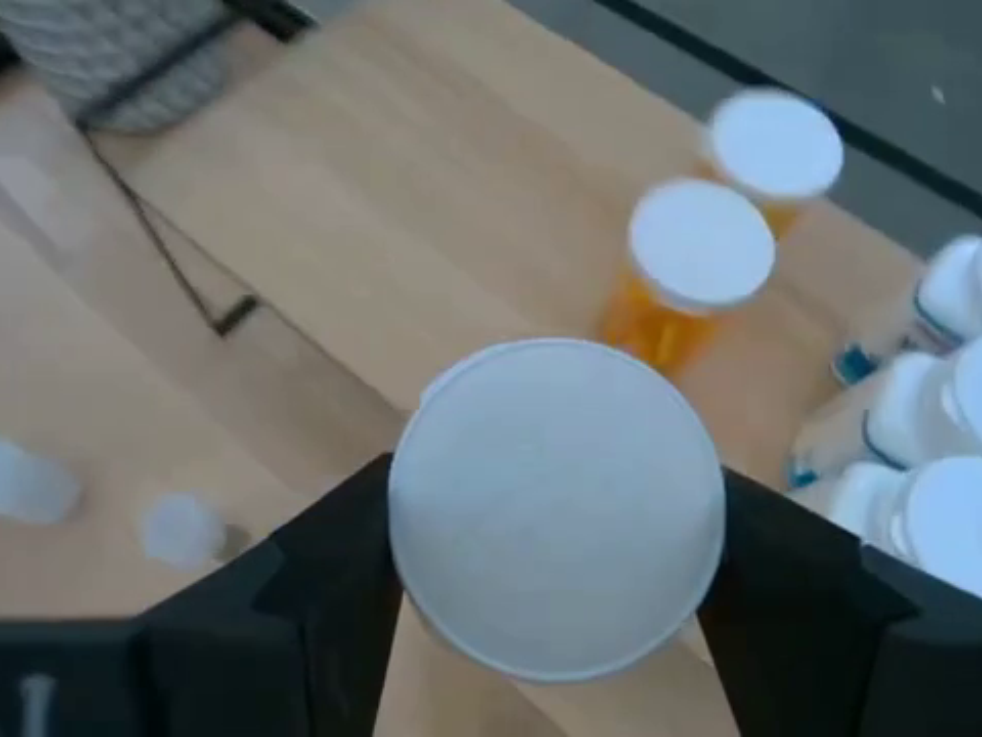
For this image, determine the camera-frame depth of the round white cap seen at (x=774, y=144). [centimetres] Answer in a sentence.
The estimated depth of the round white cap seen at (x=774, y=144) from the camera is 22.2 cm.
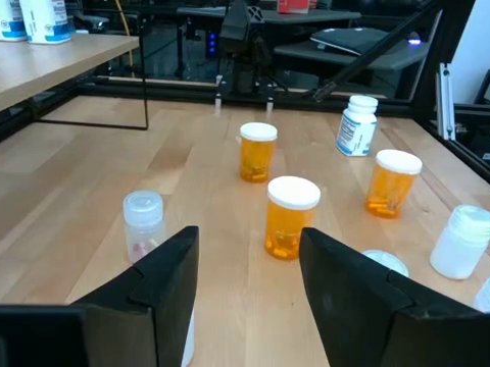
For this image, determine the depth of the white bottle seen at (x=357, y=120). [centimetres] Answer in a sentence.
The estimated depth of the white bottle seen at (x=357, y=120) from the camera is 48.5 cm.
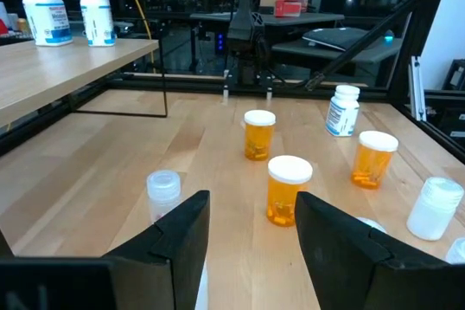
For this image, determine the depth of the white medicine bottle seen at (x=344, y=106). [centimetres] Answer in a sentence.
The estimated depth of the white medicine bottle seen at (x=344, y=106) from the camera is 48.9 cm.
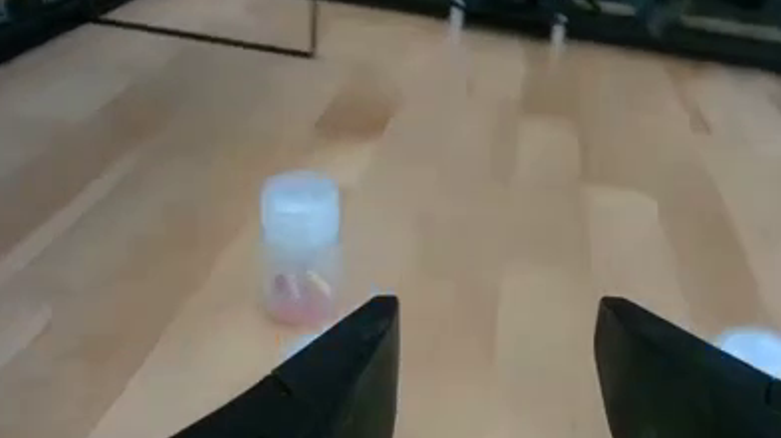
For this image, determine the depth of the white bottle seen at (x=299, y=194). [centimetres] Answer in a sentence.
The estimated depth of the white bottle seen at (x=299, y=194) from the camera is 26.5 cm.
